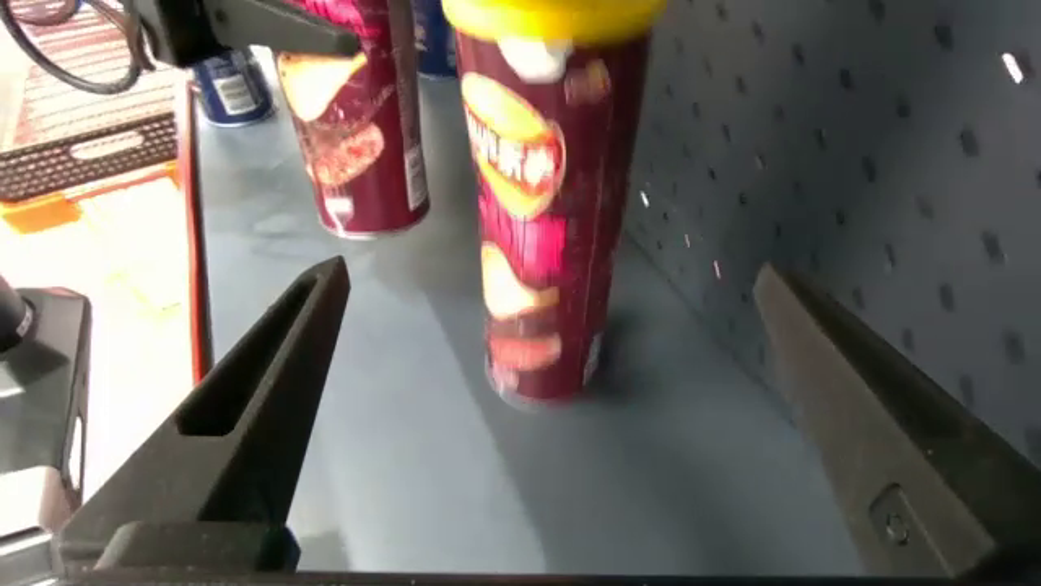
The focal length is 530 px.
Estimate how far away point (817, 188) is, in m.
0.238
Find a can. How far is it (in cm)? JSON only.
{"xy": [352, 95], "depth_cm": 25.6}
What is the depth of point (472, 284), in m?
0.384
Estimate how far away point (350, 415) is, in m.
0.311
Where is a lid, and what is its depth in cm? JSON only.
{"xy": [570, 26], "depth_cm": 15.4}
